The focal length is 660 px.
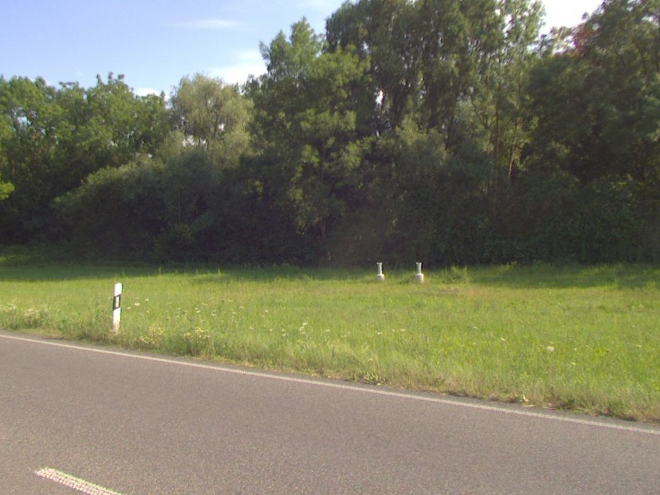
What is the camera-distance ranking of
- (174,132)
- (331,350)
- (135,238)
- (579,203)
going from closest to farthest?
1. (331,350)
2. (579,203)
3. (135,238)
4. (174,132)

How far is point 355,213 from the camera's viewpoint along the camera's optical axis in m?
46.9

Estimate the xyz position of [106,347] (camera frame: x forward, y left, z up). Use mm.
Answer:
(10811, 3784, -1641)

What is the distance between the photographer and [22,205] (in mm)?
63986

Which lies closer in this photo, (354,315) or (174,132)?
(354,315)

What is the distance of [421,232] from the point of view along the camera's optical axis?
39206 mm

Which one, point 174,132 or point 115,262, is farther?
point 174,132

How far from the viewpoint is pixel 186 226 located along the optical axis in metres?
48.9

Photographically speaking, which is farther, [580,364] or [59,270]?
[59,270]

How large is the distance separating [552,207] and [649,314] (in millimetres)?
22207

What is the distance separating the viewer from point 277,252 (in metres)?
43.5

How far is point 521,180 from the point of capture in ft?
146

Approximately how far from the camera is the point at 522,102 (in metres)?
37.7

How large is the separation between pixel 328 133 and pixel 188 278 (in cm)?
1185

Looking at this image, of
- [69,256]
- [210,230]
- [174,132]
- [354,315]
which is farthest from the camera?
[174,132]

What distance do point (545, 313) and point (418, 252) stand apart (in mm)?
21665

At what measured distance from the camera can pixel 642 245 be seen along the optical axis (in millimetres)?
35255

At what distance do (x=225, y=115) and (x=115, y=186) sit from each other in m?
14.4

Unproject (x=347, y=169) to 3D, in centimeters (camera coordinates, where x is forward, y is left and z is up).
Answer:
(3964, -97, 453)

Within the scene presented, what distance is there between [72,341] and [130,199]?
38157 mm

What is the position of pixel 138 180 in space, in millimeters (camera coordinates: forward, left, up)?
(49553, 14767, 4992)

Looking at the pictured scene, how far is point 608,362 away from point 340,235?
31914 mm

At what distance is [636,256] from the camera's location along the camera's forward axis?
34.2 m
